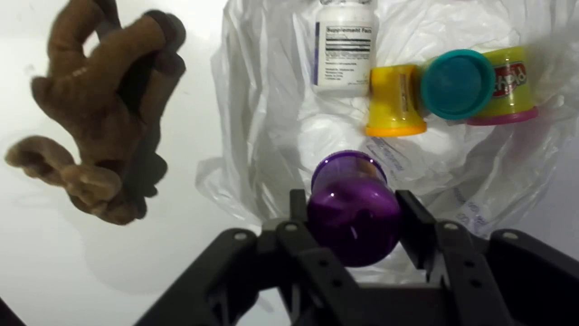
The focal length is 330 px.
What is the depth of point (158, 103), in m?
0.319
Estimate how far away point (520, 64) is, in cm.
25.0
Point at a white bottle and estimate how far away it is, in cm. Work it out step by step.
Pixel: (346, 18)
Endpoints: (315, 46), (373, 49)
Apparent span = sqrt((373 - 315)**2 + (49 - 46)**2) = 58 px
Actual span ~ 4.6 cm
Depth = focal length * actual span / apparent span = 330 * 4.6 / 58 = 26.2 cm
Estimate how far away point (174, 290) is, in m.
0.092
